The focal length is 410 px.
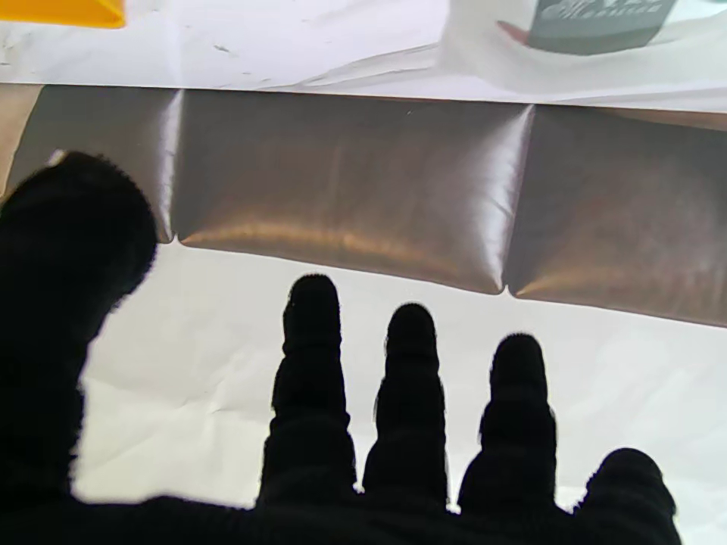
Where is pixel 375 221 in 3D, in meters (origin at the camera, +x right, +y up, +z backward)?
(0.014, 0.055, -0.446)

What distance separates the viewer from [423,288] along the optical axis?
0.441 meters

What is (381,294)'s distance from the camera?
45.3 cm

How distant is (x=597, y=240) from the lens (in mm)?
393

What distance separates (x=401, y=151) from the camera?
43.5cm

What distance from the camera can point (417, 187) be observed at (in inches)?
17.04

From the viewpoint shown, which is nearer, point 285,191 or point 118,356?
point 285,191

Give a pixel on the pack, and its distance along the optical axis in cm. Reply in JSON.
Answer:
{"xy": [598, 30], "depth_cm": 13.1}

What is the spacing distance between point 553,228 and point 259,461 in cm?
42.4

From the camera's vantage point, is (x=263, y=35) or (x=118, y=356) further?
(x=118, y=356)

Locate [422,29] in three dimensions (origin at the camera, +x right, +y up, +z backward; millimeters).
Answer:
(39, 158, -268)

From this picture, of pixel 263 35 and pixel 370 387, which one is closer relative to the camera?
pixel 263 35

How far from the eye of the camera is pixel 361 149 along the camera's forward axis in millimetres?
445

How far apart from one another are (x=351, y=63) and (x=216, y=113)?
0.213 m

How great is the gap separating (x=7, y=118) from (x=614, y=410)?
0.817m

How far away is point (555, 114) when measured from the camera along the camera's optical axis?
1.300 feet

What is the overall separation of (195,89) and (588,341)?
20.47 inches

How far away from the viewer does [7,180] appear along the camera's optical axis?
0.577m
